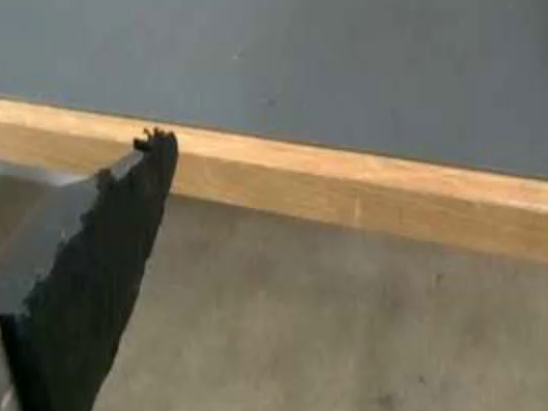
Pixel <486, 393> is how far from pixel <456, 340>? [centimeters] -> 10 centimeters.
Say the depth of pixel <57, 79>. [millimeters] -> 320 millimeters.
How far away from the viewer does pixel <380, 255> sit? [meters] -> 1.16 meters.
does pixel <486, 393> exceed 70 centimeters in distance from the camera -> Yes.
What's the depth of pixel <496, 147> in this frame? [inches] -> 9 inches.
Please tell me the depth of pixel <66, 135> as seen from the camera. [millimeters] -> 298 millimeters.
